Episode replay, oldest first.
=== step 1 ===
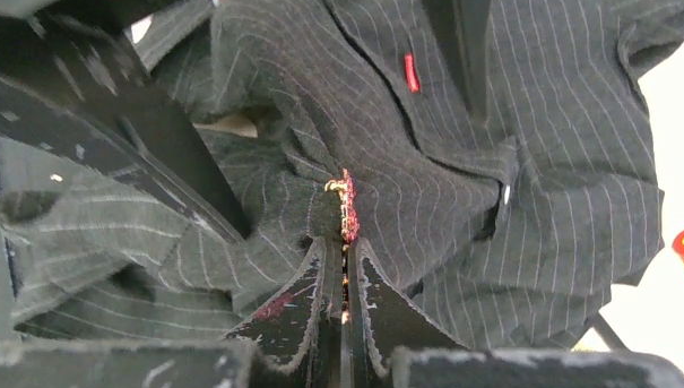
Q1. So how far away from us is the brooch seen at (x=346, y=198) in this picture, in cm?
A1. roughly 14.8cm

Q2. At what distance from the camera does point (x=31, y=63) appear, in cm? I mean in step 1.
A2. roughly 10.3cm

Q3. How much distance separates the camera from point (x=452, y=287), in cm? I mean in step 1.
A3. roughly 36.4cm

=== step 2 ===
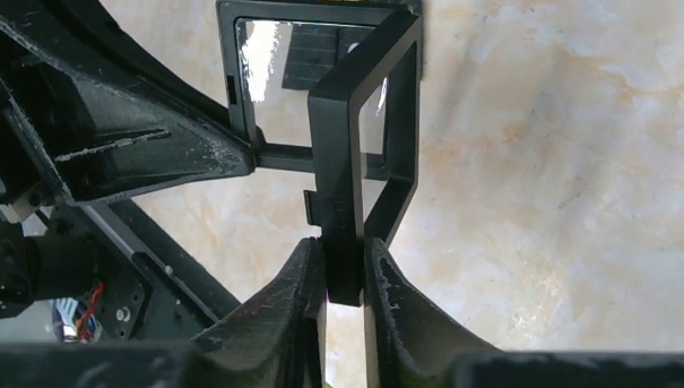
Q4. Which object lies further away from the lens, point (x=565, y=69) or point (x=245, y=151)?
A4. point (x=565, y=69)

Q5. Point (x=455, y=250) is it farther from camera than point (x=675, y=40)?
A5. yes

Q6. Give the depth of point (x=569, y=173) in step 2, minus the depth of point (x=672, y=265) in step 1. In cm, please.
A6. -14.0cm

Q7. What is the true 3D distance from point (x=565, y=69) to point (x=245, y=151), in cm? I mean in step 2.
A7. roughly 18.3cm

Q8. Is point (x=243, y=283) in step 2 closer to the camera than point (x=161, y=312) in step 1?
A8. no

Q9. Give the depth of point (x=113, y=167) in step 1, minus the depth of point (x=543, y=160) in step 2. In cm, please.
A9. -14.0cm

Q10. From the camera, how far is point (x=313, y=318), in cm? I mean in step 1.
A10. roughly 8.6cm

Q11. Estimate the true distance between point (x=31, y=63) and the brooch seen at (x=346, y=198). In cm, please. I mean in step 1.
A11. roughly 8.6cm

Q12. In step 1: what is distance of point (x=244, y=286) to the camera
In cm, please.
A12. roughly 18.0cm

